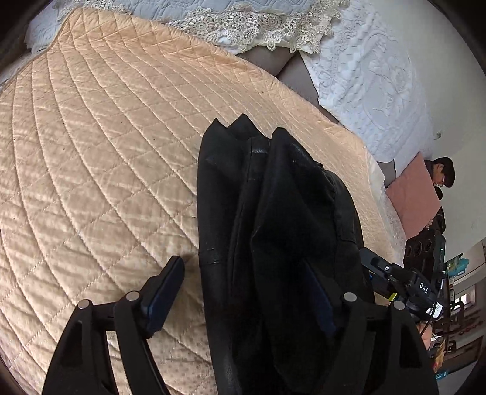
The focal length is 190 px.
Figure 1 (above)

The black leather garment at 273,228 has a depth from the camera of 10.4 centimeters.
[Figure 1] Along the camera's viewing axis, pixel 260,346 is 8.1 centimeters out.
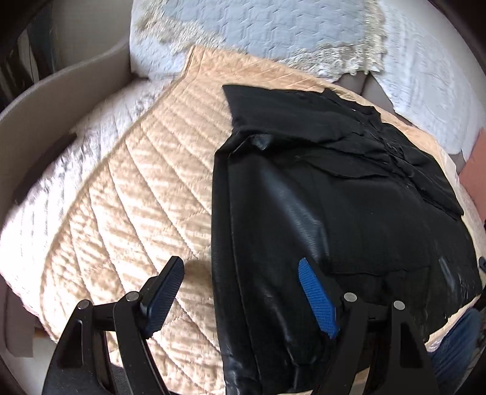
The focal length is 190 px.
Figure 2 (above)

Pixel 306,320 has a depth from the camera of 8.9 centimeters.
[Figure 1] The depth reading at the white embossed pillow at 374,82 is 36.5 centimeters.
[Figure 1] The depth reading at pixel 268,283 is 9.7 centimeters.
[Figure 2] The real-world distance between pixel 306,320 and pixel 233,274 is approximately 5.2 centimeters.
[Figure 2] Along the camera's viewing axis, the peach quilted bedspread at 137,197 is 12.3 centimeters out.
